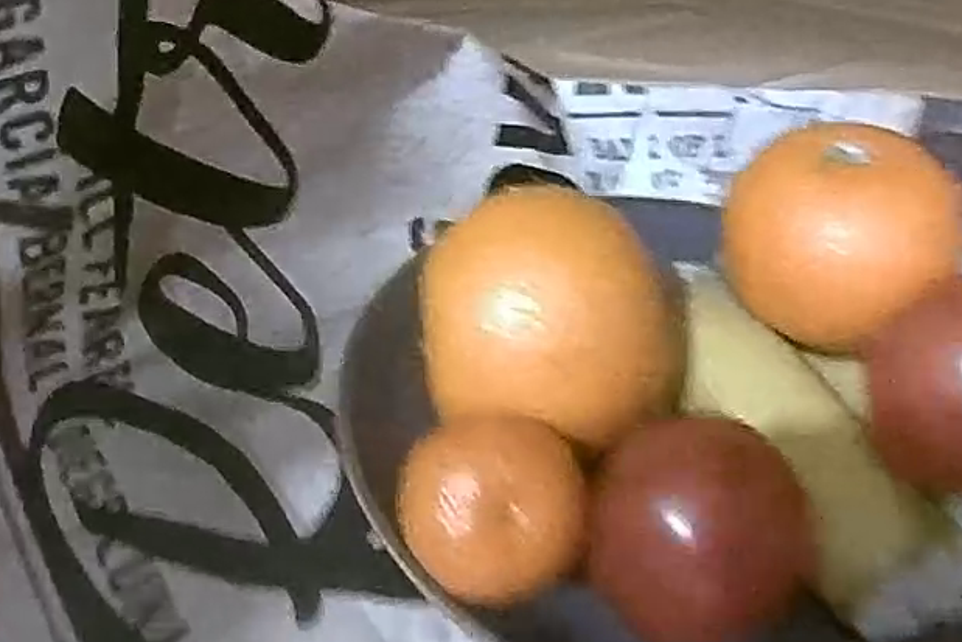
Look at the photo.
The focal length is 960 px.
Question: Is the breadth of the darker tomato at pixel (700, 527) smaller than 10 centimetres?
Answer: Yes.

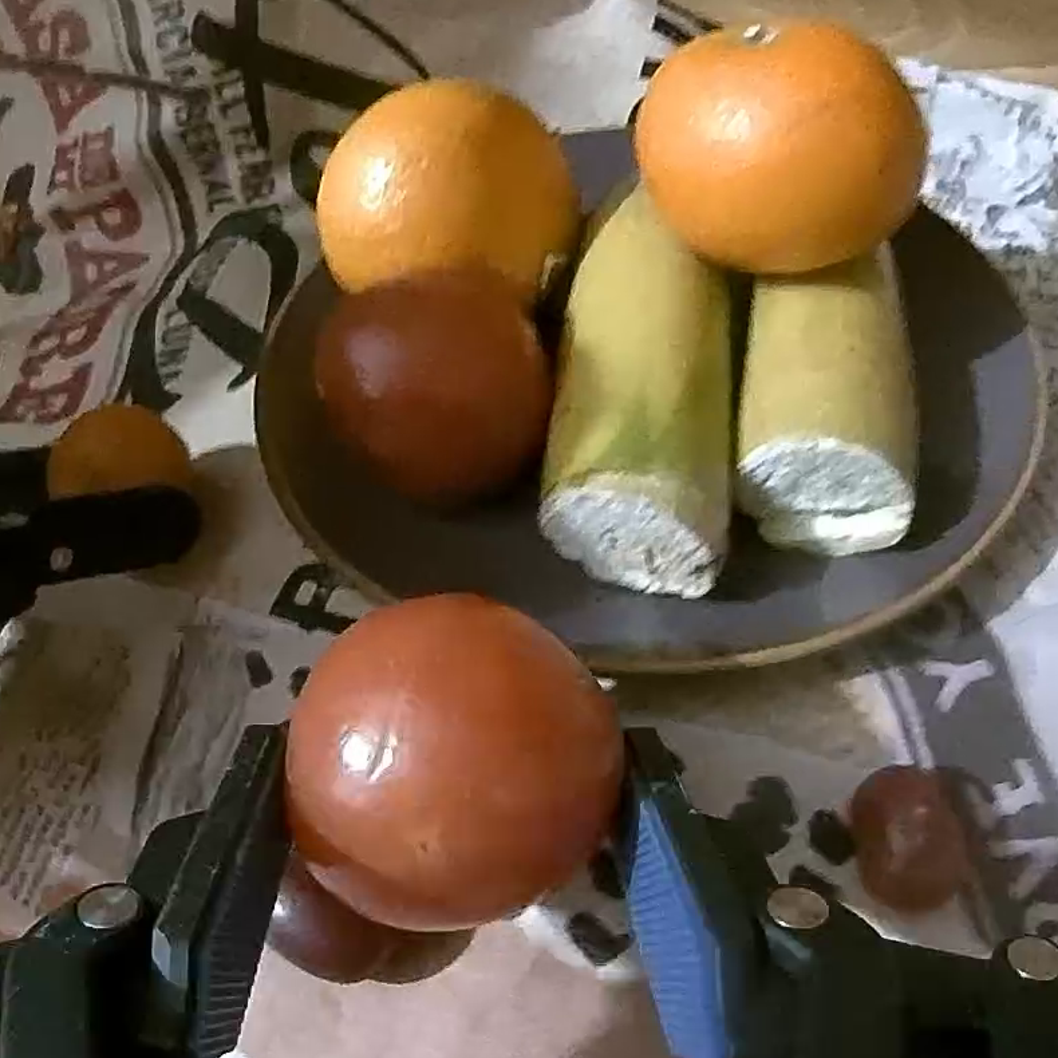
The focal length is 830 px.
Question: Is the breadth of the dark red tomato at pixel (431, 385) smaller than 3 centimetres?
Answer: No.

